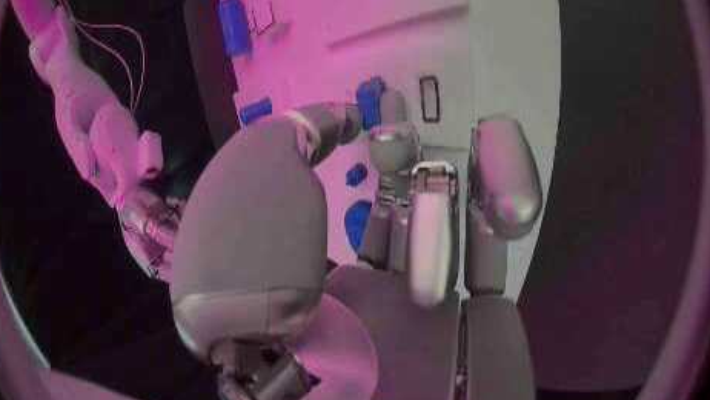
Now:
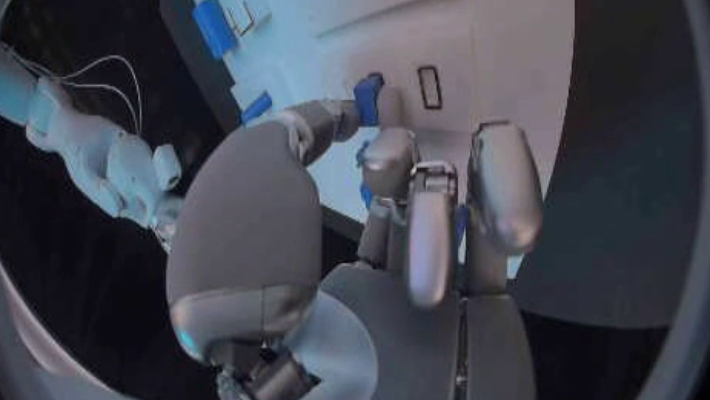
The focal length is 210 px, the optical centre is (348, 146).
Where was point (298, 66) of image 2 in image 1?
[306, 75]
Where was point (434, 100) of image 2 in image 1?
[432, 113]
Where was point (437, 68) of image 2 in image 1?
[437, 79]
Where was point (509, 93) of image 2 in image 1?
[502, 108]
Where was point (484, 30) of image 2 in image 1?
[481, 46]
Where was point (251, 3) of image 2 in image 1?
[276, 5]
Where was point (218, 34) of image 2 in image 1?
[236, 34]
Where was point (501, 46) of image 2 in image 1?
[496, 62]
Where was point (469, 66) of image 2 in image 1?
[466, 79]
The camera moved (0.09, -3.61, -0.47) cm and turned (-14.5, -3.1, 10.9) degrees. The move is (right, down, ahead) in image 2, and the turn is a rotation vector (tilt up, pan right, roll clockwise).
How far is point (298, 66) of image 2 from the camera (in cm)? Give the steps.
In image 1: (306, 75)
Lens distortion: too large to triangulate
Depth ≈ 18.6 cm
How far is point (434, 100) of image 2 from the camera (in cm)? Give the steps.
In image 1: (432, 113)
Lens distortion: too large to triangulate
Depth ≈ 12.0 cm
